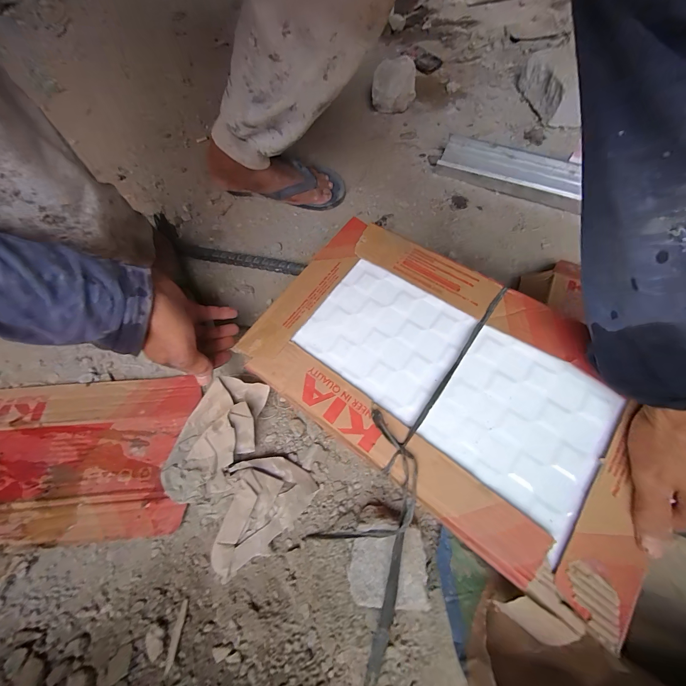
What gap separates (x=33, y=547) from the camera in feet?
1.219

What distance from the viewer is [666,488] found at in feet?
0.878

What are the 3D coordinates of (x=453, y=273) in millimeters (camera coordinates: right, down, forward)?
(138, -88, 395)

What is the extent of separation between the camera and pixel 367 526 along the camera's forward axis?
0.366m

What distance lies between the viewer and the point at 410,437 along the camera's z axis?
0.326m

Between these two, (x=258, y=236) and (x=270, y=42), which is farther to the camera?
(x=258, y=236)

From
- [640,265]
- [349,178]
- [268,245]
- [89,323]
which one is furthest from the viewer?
[349,178]

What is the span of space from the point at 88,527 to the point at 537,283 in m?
0.698

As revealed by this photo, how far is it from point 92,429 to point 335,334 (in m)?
0.357

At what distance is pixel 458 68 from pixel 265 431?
1100mm

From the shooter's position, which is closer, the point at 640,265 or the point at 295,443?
the point at 640,265

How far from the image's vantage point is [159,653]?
33.1 cm

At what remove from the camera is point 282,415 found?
0.449m

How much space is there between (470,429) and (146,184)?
76.4 centimetres

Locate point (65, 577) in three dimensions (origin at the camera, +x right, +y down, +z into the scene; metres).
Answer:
(-0.321, 0.271, 0.364)

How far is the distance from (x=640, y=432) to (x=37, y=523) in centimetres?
65.5

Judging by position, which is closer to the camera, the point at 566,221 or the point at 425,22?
the point at 566,221

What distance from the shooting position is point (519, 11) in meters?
1.059

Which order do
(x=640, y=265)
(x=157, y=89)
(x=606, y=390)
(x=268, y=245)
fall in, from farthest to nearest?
(x=157, y=89), (x=268, y=245), (x=606, y=390), (x=640, y=265)

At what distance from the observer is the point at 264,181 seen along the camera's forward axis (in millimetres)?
574

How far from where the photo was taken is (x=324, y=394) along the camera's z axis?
1.170 ft

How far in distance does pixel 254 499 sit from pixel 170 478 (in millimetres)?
110

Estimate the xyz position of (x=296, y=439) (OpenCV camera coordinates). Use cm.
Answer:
(-6.4, 13.3, 43.2)
